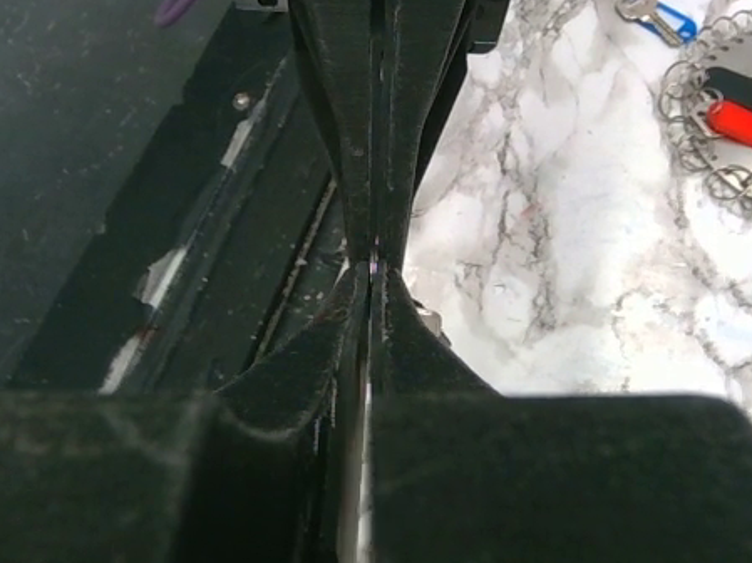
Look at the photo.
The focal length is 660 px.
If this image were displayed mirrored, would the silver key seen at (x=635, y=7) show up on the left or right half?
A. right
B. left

B

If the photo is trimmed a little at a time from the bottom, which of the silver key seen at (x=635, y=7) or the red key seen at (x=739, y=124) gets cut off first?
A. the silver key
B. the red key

B

